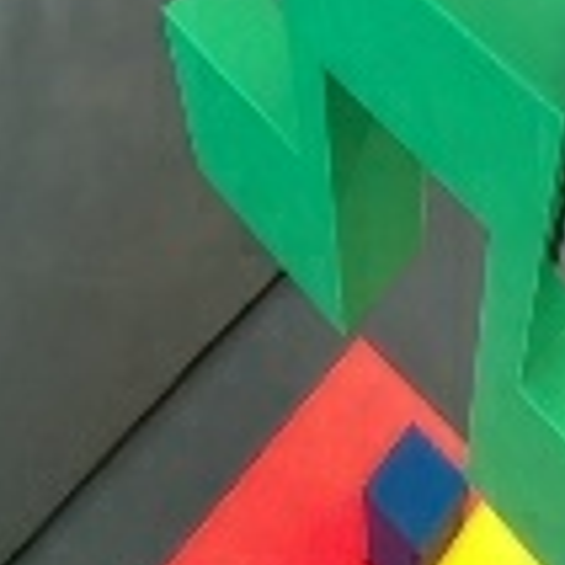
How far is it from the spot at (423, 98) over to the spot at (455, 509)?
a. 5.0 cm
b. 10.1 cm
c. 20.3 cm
c
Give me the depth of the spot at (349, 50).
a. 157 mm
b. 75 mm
a
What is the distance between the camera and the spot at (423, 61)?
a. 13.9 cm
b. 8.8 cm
a
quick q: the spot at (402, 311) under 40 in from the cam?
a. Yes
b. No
a
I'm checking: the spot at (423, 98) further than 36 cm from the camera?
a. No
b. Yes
a
